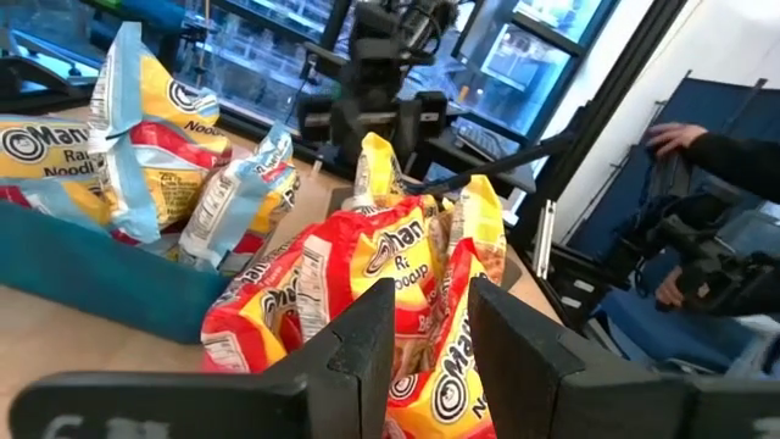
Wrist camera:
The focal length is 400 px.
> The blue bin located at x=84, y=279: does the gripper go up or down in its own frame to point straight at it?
Down
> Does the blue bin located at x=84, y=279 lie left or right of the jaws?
Left
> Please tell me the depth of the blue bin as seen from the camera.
23.9 cm
